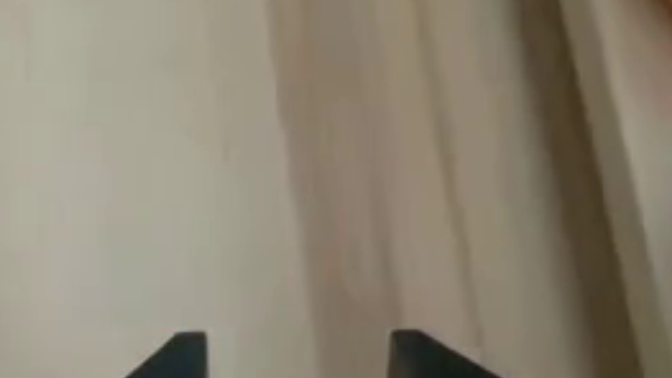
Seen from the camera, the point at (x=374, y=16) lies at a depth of 259 millimetres.
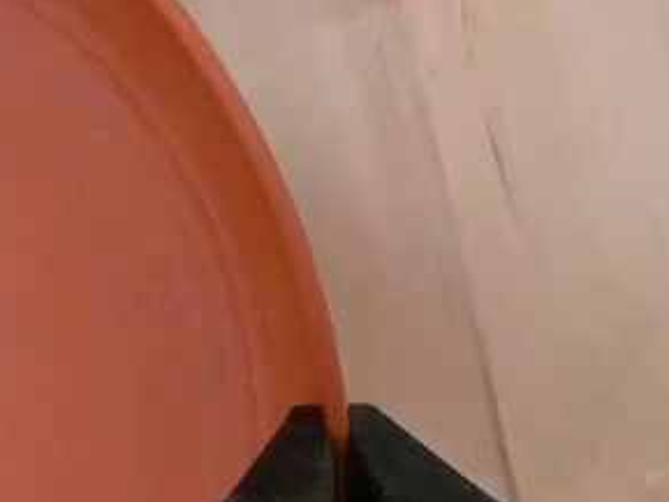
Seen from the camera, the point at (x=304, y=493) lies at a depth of 75 millimetres.
